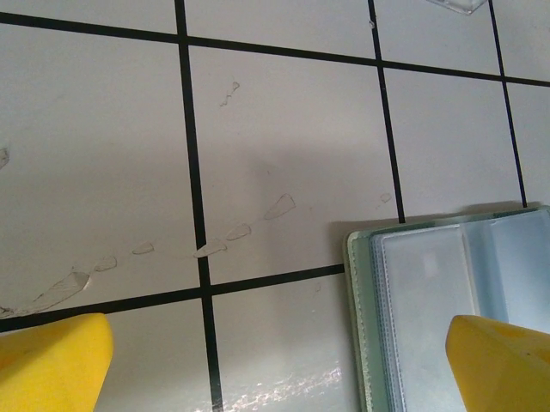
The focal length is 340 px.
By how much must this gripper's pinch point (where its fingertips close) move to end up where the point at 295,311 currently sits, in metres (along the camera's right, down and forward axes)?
(0.008, 0.009, 0.047)

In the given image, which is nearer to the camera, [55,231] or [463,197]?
[55,231]

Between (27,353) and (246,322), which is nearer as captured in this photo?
(27,353)

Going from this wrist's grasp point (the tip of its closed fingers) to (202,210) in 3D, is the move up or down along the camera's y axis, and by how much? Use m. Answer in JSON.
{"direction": "up", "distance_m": 0.033}

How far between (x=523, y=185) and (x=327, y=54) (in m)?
0.150

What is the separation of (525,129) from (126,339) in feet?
0.832

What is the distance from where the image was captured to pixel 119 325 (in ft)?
0.378

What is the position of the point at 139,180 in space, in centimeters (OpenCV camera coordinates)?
(-4.9, -1.0, 12.3)

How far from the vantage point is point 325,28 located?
0.537ft

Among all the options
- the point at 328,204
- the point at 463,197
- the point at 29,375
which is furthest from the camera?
the point at 463,197

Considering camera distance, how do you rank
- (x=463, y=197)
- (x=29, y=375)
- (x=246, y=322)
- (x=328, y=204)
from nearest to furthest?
(x=29, y=375) < (x=246, y=322) < (x=328, y=204) < (x=463, y=197)

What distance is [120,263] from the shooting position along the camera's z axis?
11.8cm

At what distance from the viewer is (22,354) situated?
2.71 inches

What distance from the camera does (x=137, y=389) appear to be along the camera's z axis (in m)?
0.115

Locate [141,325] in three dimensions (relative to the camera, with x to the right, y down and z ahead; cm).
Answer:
(-4.6, 4.1, 11.8)

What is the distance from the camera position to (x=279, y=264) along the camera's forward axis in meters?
0.141

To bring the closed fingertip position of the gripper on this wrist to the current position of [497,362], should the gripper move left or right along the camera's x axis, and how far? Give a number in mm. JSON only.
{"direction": "right", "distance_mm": 48}

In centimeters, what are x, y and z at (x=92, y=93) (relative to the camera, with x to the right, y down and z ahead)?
(-6.5, -4.1, 12.0)

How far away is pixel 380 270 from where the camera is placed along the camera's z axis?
5.77 inches

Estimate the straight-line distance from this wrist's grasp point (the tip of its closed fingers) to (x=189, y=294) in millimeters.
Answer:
45

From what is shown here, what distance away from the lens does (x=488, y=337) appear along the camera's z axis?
77 millimetres

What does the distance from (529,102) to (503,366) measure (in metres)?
0.217

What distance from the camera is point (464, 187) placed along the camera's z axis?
18.8 centimetres

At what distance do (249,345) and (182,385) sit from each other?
28 millimetres

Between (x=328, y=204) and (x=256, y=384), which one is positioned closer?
(x=256, y=384)

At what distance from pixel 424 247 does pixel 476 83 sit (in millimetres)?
117

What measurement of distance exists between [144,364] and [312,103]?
0.126m
